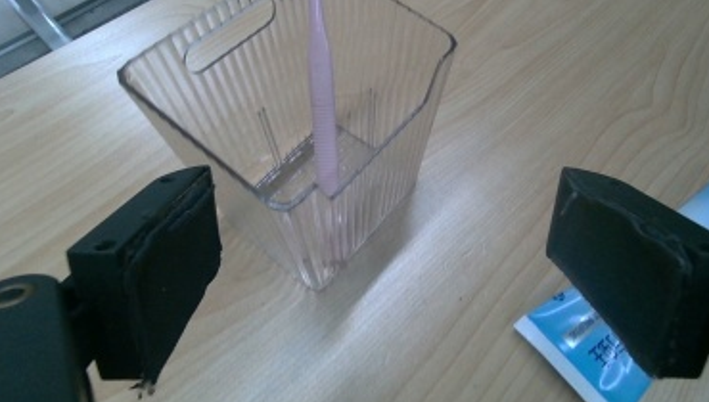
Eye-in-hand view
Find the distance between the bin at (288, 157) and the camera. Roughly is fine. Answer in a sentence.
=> It's about 27 cm away.
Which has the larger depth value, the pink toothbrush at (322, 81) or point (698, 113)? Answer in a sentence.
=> That would be point (698, 113).
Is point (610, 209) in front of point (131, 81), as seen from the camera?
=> yes
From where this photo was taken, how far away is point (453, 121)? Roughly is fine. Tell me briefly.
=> 29 cm.
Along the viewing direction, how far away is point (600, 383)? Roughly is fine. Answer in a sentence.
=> Its depth is about 19 cm.
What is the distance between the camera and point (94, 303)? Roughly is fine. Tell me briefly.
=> Looks like 6 cm.
